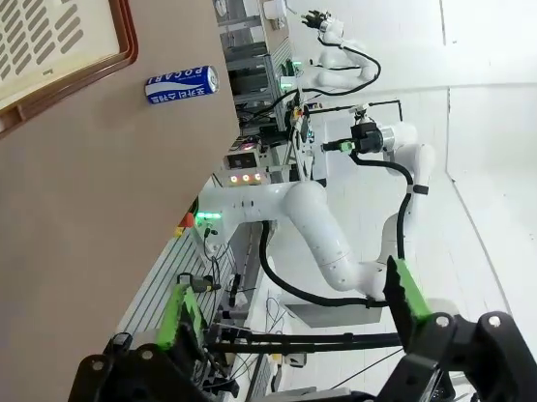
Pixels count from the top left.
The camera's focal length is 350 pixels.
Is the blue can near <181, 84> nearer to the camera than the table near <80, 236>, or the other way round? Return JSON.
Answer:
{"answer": "table"}
